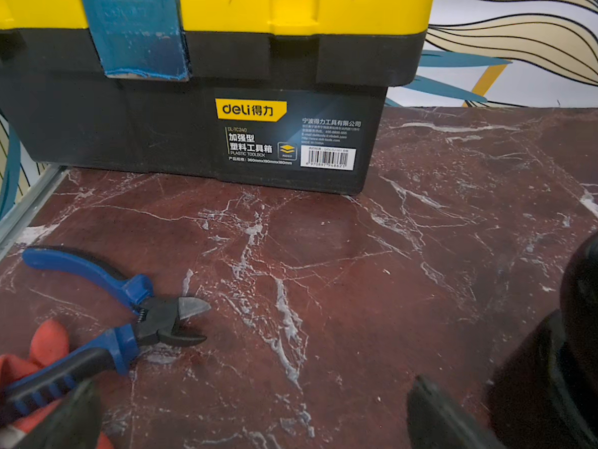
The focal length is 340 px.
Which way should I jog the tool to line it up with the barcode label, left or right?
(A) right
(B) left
(A) right
